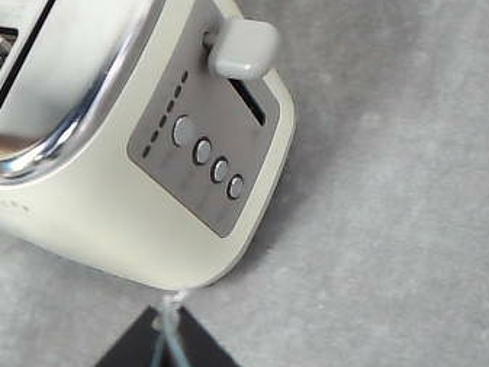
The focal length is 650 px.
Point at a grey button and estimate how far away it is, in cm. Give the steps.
Pixel: (243, 47)
Opposite edges: (212, 44), (275, 55)
Apparent span = √((275 − 212)² + (55 − 44)²) = 64 px
Physical span ≈ 2.9 cm
Distance from the camera = focal length × physical span ÷ apparent span = 650 × 2.9 ÷ 64 = 29.5 cm
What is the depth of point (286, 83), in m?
0.433
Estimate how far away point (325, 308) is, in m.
0.362
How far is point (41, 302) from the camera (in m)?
0.454
